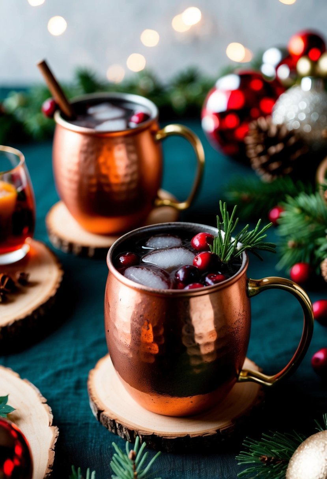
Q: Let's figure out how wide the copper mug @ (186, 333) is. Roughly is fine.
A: ~12 centimetres
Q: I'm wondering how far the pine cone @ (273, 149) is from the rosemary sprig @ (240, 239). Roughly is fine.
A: ~25 centimetres
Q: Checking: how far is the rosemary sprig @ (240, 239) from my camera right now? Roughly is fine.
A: ~51 centimetres
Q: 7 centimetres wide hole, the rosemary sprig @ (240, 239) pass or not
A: yes
